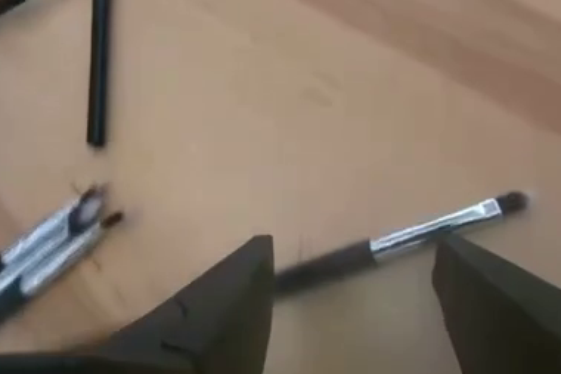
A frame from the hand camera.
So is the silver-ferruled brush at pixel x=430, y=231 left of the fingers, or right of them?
Right
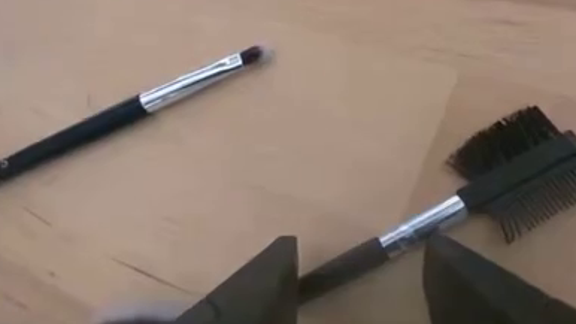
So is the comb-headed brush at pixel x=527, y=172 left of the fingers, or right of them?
Right
